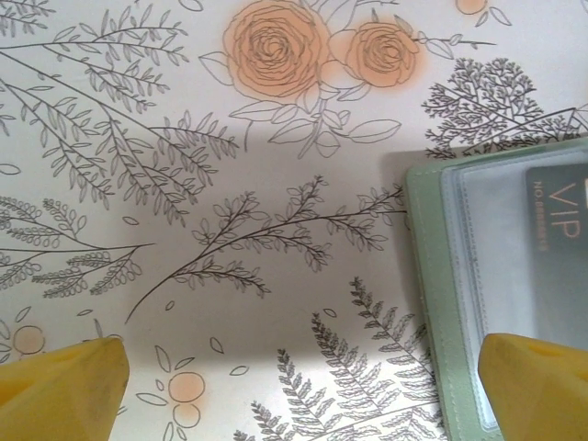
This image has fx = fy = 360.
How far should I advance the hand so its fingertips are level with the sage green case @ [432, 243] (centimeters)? 4.1 centimeters.
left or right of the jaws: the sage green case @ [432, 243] Right.
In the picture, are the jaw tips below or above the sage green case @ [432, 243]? Below.
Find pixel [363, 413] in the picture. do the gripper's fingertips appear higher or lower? Higher.
